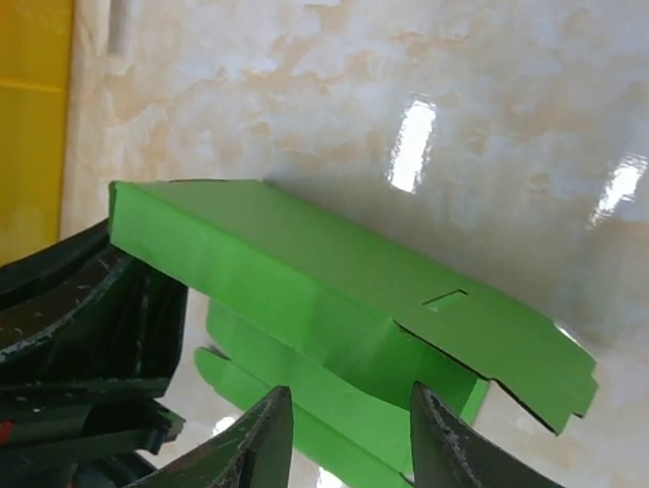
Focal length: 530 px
Q1. How close are the fingertips to the yellow tray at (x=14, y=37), distance-wise, in cm?
A1. 28.7cm

